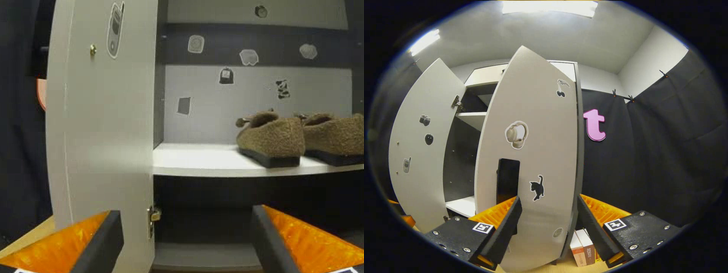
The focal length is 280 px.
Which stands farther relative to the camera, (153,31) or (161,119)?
(161,119)

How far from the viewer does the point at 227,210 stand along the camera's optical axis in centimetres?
78.4

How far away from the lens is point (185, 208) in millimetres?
800

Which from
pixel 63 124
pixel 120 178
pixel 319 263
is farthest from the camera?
pixel 120 178

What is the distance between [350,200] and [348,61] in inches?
18.99

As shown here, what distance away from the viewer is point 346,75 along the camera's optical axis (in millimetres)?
721

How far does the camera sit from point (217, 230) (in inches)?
26.25

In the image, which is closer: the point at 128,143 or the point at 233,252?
the point at 128,143

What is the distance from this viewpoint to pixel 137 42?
34.1 cm

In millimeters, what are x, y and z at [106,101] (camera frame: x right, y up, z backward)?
(-72, 36, -253)

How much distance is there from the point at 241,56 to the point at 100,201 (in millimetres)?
640

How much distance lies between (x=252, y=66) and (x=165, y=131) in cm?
32.9

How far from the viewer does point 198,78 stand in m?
0.77

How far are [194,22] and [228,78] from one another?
0.21m

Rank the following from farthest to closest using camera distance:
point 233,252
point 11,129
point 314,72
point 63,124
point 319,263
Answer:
point 11,129, point 314,72, point 233,252, point 63,124, point 319,263

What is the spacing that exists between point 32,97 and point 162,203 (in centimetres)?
66.9

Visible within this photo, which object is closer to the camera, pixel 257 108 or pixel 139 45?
pixel 139 45

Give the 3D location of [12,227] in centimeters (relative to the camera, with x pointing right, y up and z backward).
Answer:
(-74.8, -50.4, -102.8)

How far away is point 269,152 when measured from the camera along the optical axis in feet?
1.52

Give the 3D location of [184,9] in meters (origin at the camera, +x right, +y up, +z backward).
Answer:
(0.008, 0.412, -0.717)

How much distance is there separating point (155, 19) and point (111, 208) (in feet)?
1.14

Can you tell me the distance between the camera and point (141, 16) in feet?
1.14

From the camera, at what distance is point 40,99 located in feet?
3.16
